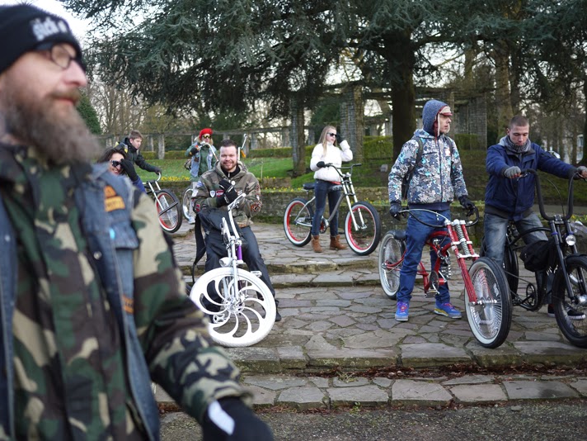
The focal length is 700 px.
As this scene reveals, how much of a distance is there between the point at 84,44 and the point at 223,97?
12.9 ft

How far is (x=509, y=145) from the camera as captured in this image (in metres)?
6.86

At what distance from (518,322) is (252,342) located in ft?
9.00

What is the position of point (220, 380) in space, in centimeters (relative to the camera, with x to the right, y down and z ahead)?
(-16, 35, 155)

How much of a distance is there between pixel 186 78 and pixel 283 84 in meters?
2.59

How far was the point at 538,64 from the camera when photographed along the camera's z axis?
57.9 ft

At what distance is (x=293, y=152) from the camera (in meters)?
28.0

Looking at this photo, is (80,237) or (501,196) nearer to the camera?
(80,237)

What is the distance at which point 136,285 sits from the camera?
1.59 meters

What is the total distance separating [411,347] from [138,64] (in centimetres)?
1129

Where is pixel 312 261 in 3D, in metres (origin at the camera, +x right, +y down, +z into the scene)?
(0.28, 0.59, 10.15)

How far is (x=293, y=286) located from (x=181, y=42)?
8.14m

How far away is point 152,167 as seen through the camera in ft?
41.7

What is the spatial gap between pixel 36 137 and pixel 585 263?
5.26m

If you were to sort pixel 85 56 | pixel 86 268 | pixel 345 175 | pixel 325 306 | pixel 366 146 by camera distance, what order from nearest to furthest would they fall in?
pixel 86 268 → pixel 325 306 → pixel 345 175 → pixel 85 56 → pixel 366 146

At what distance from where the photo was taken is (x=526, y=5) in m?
16.4

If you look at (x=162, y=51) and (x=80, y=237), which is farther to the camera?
(x=162, y=51)

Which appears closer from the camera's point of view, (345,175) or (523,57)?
(345,175)

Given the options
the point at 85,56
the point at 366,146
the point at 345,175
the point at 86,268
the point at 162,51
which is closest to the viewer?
the point at 86,268

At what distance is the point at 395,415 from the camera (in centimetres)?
490

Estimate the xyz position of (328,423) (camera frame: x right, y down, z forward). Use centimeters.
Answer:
(24, 139, 477)

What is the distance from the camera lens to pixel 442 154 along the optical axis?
6.83 metres

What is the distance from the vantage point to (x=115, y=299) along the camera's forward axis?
151 centimetres
